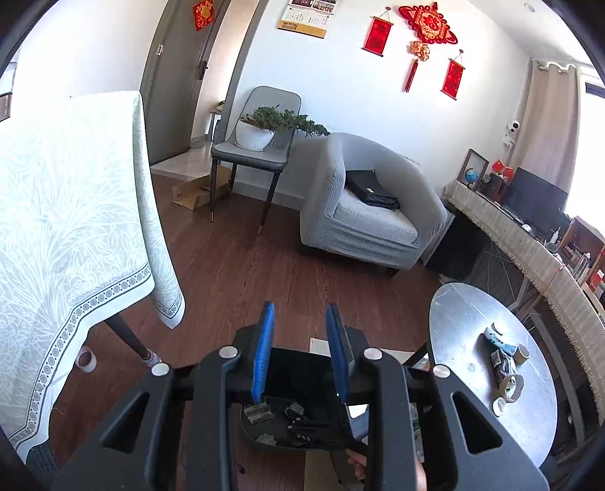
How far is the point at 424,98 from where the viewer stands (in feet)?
3.861

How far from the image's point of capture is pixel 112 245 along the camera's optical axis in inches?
8.50

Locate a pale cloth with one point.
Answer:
[68,234]

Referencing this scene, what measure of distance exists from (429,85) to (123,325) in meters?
1.973

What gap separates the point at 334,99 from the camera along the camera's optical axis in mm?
1264

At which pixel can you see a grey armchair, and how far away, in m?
(371, 211), 1.099 m

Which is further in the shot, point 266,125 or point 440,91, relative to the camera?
point 440,91

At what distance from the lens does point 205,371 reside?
65mm

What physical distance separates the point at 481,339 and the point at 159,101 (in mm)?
2434

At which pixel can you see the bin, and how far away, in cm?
(296, 377), 53.8 cm

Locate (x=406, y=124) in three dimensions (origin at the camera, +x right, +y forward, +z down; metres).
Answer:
(0.726, 1.310, -0.862)

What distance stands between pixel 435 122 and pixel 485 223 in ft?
2.567

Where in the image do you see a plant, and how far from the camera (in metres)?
[255,135], 1.103 metres

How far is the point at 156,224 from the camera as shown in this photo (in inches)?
11.78

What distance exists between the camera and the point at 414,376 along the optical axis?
7.0cm

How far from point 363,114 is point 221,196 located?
3.699 ft

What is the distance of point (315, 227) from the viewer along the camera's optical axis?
1089mm

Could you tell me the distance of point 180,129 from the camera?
1.947m

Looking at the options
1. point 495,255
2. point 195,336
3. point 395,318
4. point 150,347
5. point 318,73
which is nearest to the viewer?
point 150,347

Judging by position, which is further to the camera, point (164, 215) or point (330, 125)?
point (330, 125)

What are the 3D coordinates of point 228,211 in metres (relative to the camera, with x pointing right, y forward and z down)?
(-0.461, 1.428, -0.247)

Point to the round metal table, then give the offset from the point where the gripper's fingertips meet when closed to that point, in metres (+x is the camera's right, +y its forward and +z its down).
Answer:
(465, 324), offset (0.300, 0.199, 0.101)
